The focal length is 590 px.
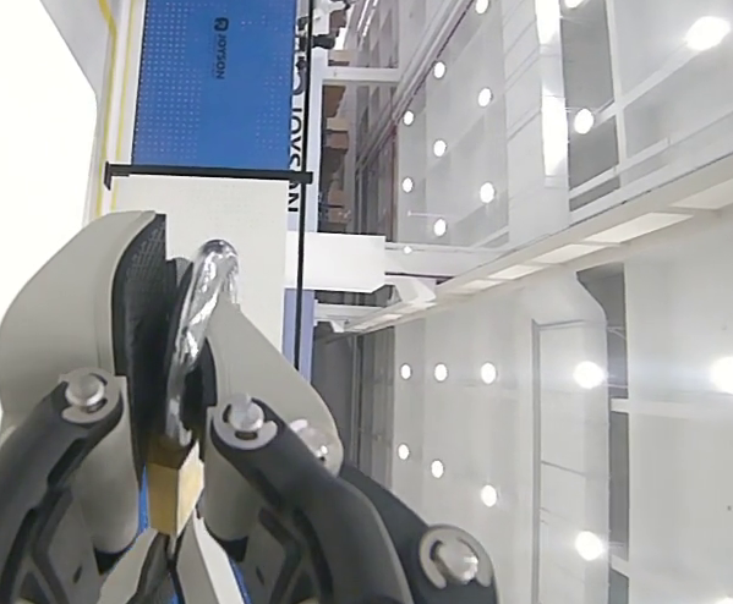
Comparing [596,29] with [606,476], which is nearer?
[596,29]

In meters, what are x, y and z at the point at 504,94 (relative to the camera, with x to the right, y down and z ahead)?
(1.361, -2.093, 6.430)

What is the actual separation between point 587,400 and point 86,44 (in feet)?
18.896

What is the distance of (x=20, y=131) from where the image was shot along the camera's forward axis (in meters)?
0.408

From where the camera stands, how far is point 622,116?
18.792 ft

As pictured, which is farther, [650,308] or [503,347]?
[503,347]

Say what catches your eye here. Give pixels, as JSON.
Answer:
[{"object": "silver shackle", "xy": [214, 283]}]

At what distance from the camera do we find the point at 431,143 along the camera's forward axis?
7.331m

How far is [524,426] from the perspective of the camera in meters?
6.961

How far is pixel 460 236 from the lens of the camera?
23.342 ft

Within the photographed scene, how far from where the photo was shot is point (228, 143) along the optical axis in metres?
3.226

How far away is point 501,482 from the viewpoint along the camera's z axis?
7.205m

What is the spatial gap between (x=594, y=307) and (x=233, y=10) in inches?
184.58

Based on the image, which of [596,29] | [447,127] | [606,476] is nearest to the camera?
[596,29]

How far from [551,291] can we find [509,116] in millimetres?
1832

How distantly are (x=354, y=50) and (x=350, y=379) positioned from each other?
13.998ft

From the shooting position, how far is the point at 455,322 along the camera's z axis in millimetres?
7694

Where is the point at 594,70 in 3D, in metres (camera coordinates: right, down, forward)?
(2.014, -2.102, 5.938)
